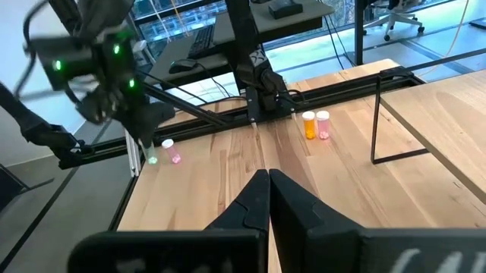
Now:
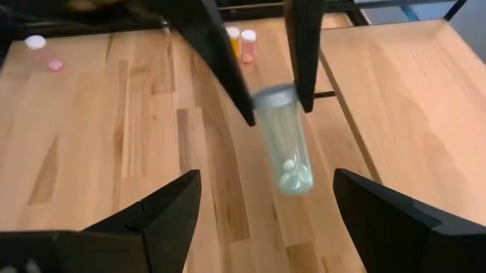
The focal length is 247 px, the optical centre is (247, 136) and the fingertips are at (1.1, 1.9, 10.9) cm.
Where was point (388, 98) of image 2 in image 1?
[474, 131]
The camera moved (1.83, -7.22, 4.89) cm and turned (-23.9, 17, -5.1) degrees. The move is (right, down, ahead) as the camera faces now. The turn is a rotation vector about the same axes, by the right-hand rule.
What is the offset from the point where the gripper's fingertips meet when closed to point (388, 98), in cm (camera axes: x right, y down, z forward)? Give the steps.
In image 1: (474, 131)
Lens distortion: small
With the camera's turn undone = (474, 131) rotated by (23.9, -17, 5.1) degrees = (380, 48)
Parallax in y = 48 - 98 = -50 px
Pixels from centre = 48 - 136 = -88 px
Depth = (focal length × move down - pixels from centre × move ahead) / parallax = (247 × (-7.22) - (-88) × 4.89) / (-50) = (-1783.34 - (-430.32)) / (-50) = -1353.02 / (-50) = 27.1 cm
Right of the camera = (x - centre x) × depth / focal length = (388 - 247) × 27.1 / 247 = 15.5 cm
Down from the camera = (y - centre y) × depth / focal length = (98 - 136) × 27.1 / 247 = -4.2 cm
From the fingertips = (right, down, depth) - fingertips = (15.5, -4.2, 27.1) - (1.1, 1.9, 10.9) = (14.4, -6.1, 16.2) cm
If I closed now, would that point be between the fingertips? no
